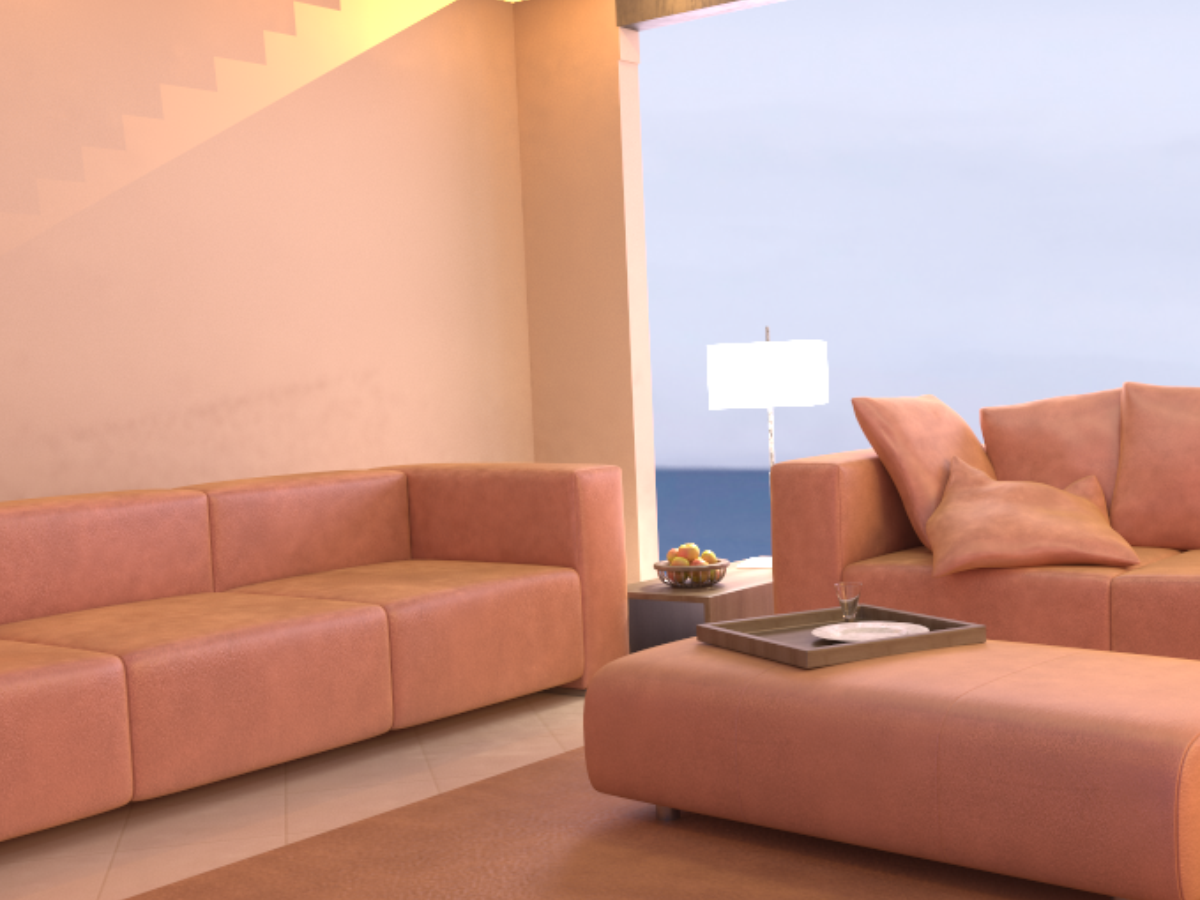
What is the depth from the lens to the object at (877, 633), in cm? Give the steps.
Edge pixels: (811, 634), (927, 628)
Physical span across the view ≈ 23.9 cm
Span in the image = √((927 - 811)² + (634 - 628)²) = 116 px
Focal length ≈ 1570 px
Depth = focal length × physical span / span in the image = 1570 × 23.9 / 116 = 323.5 cm
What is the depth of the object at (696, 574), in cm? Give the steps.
Edge pixels: (653, 567), (729, 567)
Physical span across the view ≈ 23.4 cm
Span in the image = 729 - 653 = 76 px
Depth = focal length × physical span / span in the image = 1570 × 23.4 / 76 = 483.4 cm
